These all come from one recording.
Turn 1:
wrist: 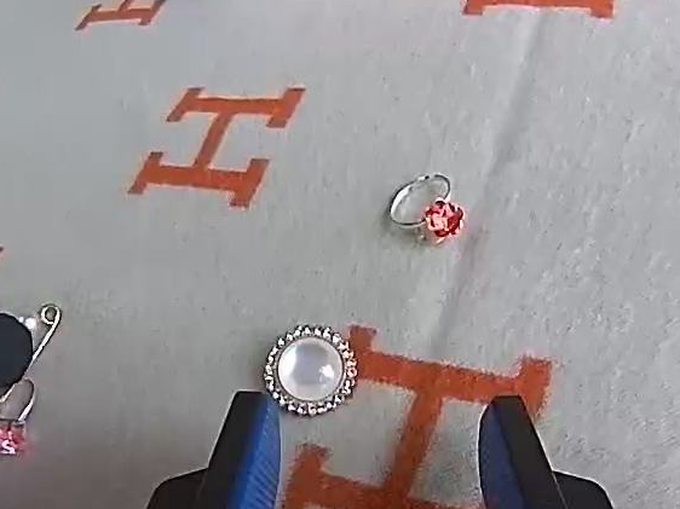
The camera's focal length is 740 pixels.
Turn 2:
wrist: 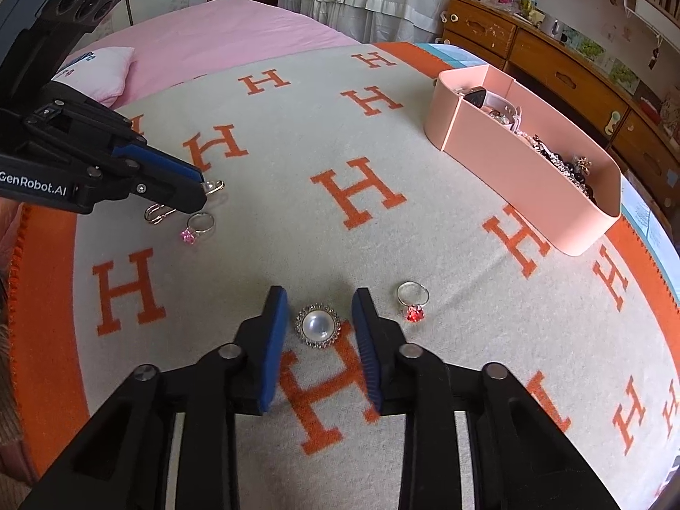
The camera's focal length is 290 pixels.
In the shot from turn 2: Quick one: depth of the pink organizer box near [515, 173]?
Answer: 0.157 m
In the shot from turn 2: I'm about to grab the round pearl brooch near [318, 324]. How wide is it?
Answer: 0.020 m
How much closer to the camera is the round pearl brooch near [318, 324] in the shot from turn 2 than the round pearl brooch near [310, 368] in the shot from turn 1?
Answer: 0.035 m
